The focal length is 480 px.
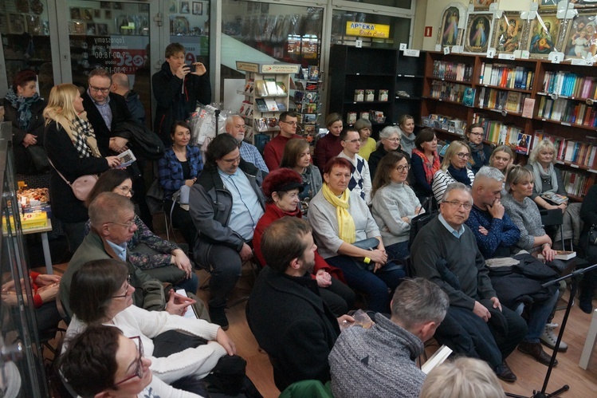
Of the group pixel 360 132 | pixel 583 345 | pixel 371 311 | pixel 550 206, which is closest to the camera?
pixel 371 311

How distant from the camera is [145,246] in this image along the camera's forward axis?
3.33m

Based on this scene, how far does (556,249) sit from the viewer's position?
460 centimetres

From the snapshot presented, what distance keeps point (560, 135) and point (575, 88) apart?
0.71 meters

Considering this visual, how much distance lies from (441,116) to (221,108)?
3742mm

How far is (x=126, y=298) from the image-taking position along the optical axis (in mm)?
2121

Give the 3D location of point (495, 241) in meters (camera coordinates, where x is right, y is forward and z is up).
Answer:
(1.44, 3.54, -0.31)

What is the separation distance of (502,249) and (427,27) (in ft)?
18.0

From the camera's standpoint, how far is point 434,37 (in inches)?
316

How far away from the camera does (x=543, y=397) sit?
2.94 m

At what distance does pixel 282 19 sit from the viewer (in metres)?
7.09

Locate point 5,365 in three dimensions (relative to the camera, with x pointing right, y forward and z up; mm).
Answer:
(-622, 1028, -353)

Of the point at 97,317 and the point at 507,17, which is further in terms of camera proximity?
the point at 507,17

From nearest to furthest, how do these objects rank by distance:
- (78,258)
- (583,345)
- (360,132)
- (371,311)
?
(78,258) → (371,311) → (583,345) → (360,132)

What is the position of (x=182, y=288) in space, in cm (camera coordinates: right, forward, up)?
(-79, 333, -61)

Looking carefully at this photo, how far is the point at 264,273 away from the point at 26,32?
14.7ft

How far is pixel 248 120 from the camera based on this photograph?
19.8 ft

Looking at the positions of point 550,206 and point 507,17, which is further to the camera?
point 507,17

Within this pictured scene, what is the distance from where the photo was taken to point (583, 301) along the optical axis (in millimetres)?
4305

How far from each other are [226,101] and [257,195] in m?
3.04

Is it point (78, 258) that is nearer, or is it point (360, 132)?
point (78, 258)

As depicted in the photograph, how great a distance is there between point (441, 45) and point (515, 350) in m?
5.55

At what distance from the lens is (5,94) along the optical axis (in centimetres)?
514
